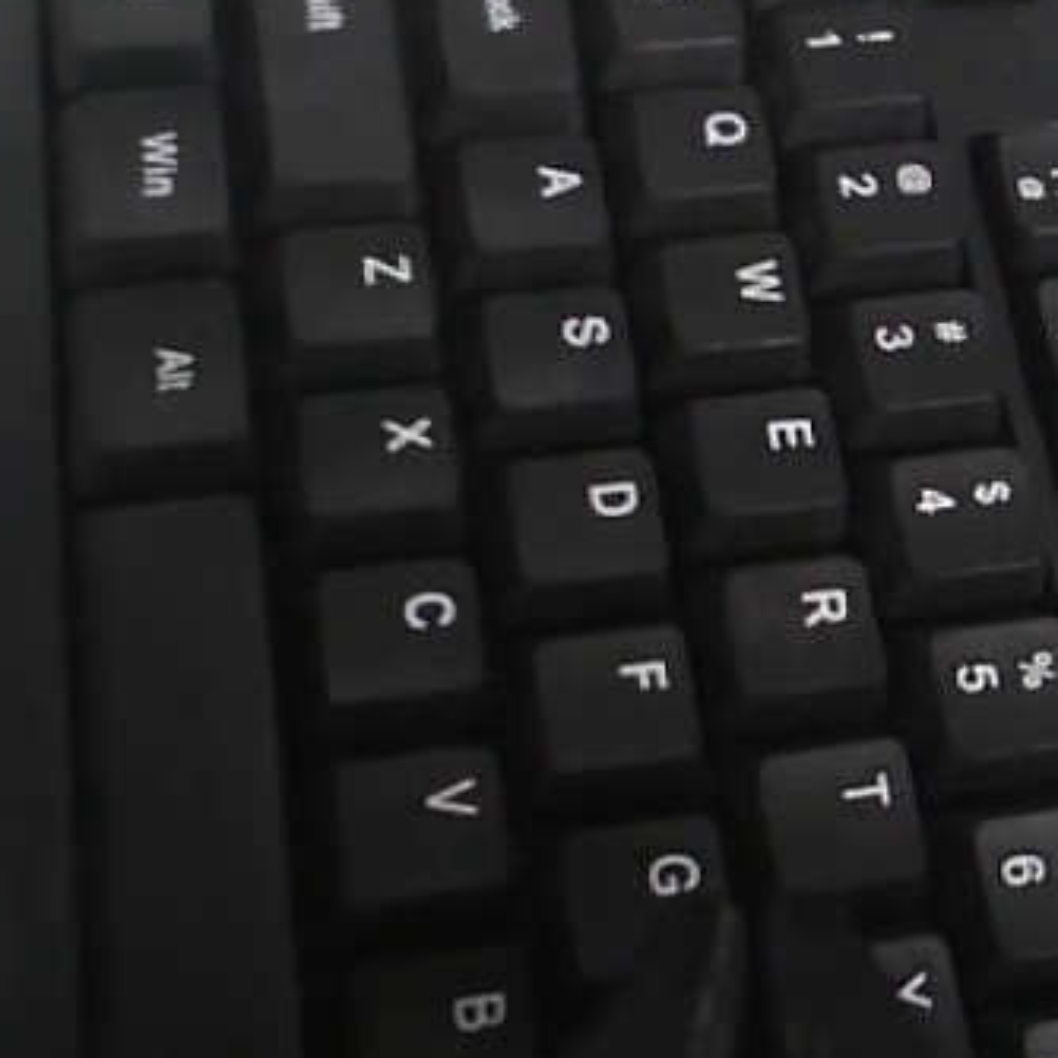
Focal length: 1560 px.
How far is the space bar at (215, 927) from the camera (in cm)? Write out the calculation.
Actual size ≈ 1.7 cm
Endpoints: (89, 933), (289, 924)
Size in pixels = √((289 - 89)² + (933 - 924)²) = 200 px
Distance from the camera = focal length · actual size / size in pixels = 1560 · 1.7 / 200 = 13.3 cm
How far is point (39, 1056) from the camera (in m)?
0.133
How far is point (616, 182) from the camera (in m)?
0.168
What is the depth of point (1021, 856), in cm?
14.5
